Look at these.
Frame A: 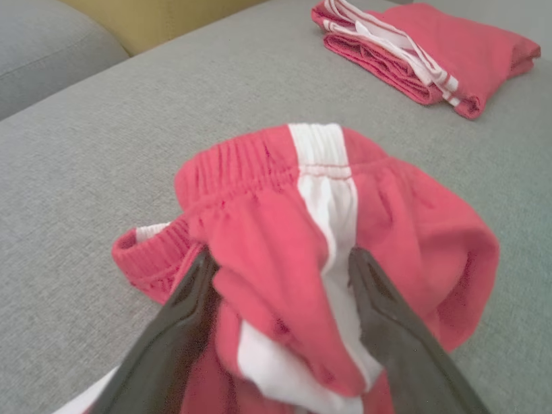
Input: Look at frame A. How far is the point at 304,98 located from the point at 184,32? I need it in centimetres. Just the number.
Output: 32.7
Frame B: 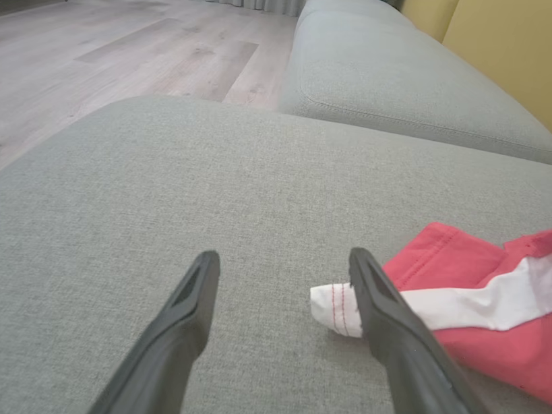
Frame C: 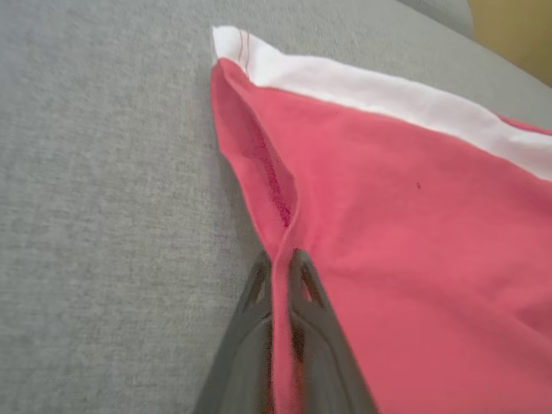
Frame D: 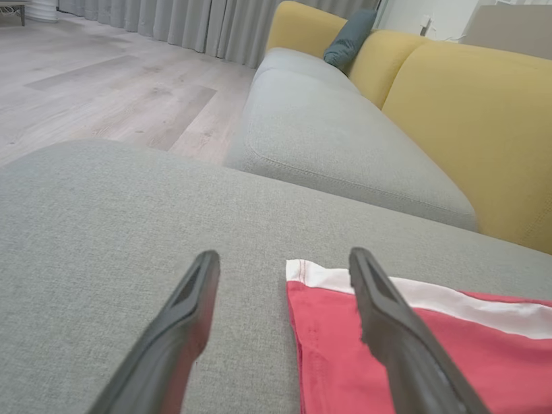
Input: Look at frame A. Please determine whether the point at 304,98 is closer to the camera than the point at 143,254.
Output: No
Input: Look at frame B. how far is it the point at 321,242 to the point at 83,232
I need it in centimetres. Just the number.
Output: 16.1
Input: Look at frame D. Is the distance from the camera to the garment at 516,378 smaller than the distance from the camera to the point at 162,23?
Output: Yes
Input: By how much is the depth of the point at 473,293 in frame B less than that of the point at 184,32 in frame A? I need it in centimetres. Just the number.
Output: 32.9
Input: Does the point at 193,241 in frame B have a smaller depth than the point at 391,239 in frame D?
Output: Yes
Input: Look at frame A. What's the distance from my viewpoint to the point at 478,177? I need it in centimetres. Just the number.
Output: 23.7
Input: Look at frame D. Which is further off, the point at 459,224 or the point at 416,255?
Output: point at 459,224
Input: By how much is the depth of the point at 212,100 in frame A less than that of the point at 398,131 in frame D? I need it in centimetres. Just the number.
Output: 81.5
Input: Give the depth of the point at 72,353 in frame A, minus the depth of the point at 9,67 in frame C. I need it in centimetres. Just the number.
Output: 2.5
